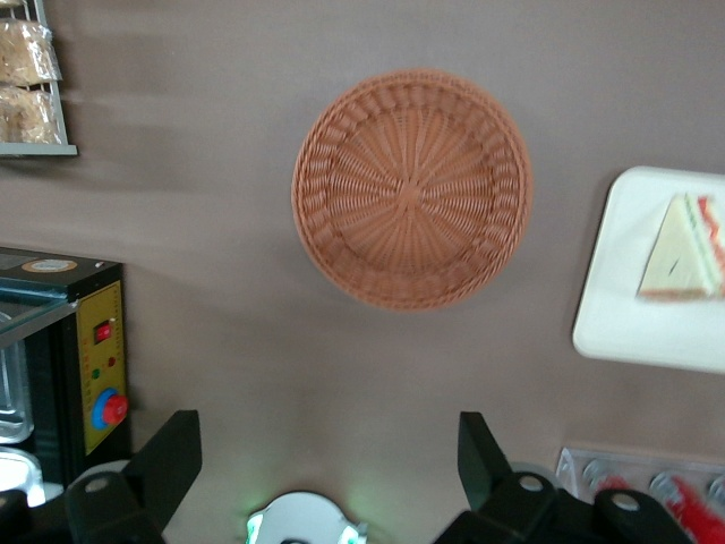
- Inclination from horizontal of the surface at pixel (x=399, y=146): 2°
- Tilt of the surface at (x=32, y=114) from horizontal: 12°
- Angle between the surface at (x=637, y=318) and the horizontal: 0°
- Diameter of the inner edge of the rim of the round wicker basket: 27.5 centimetres
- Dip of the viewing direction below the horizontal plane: 74°
